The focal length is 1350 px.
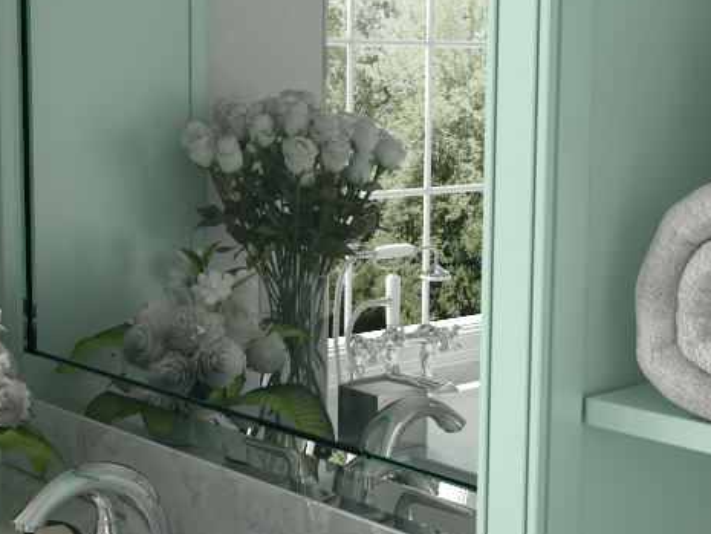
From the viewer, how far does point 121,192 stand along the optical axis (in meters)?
2.00

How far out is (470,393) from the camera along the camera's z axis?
1.53m

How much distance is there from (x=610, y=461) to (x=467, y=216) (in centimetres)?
59

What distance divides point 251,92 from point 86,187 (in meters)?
0.43

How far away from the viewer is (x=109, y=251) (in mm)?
2038

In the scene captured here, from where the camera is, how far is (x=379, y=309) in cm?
162

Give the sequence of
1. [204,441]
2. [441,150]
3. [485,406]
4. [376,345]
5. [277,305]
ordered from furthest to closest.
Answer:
[204,441]
[277,305]
[376,345]
[441,150]
[485,406]

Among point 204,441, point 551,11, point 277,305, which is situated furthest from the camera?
point 204,441

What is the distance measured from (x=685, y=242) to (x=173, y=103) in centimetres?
115

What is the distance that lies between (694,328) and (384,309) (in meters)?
0.79

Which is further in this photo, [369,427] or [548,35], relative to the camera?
[369,427]

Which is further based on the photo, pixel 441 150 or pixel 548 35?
pixel 441 150

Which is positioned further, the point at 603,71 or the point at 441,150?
the point at 441,150

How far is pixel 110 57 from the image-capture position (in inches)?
78.3

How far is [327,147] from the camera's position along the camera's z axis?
1.66 meters

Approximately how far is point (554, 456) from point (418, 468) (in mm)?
704

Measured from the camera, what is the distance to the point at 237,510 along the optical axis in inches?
72.3

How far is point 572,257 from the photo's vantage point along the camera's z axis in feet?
2.94

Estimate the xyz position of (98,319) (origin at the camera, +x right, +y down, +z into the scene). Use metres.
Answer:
(-0.40, 0.08, 2.08)

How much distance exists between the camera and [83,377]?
2096mm

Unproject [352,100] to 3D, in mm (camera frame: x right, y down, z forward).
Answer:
(-4, -200, 1625)

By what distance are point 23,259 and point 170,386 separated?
425 mm

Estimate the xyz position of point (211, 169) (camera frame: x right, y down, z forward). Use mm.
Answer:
(-196, -134, 1836)
